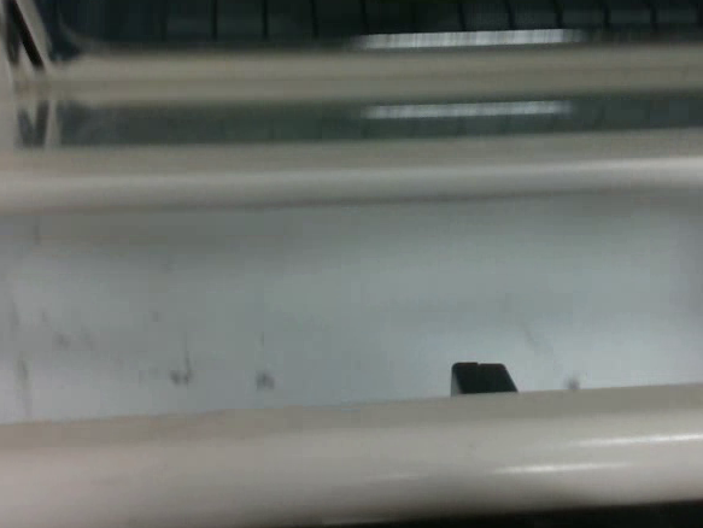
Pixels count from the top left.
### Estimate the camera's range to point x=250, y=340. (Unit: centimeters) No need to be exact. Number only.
32

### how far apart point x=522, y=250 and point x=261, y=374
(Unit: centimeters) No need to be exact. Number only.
14

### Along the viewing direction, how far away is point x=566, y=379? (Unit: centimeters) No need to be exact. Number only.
32

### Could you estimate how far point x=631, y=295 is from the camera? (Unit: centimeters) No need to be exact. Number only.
34

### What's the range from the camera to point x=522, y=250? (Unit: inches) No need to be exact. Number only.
14

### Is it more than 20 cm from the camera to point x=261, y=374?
Yes

